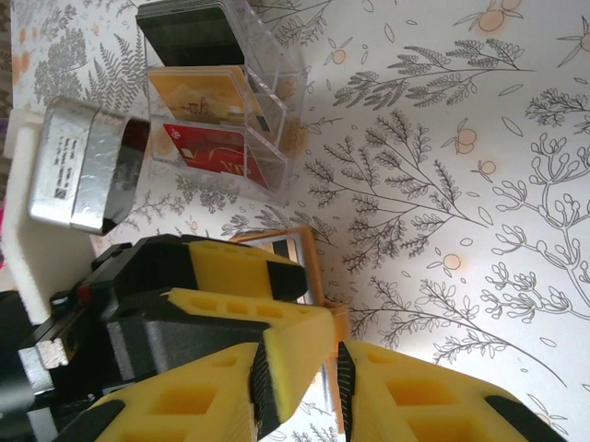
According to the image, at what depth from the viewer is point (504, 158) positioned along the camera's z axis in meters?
0.18

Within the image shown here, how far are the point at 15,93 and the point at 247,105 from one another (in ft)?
1.78

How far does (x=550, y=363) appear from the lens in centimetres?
17.8

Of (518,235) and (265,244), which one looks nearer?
(518,235)

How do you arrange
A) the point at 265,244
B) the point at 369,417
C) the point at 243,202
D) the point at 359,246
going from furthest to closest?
1. the point at 243,202
2. the point at 265,244
3. the point at 359,246
4. the point at 369,417

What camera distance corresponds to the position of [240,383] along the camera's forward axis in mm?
67

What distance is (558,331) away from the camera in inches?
6.92

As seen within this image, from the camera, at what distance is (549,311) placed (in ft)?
0.58

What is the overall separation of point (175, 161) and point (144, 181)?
0.190 feet

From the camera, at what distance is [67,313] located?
124 millimetres

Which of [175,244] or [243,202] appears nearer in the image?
[175,244]

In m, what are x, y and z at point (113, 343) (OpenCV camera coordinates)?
(-0.055, 0.037, 0.108)

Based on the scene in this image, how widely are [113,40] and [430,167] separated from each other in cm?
37.1

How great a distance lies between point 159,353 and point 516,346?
0.581 ft

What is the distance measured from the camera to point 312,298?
0.23m

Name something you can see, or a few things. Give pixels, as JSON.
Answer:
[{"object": "clear sleeve", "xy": [272, 83]}]

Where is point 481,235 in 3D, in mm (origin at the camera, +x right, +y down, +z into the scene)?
(99, 8, 193)

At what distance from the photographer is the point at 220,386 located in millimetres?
68
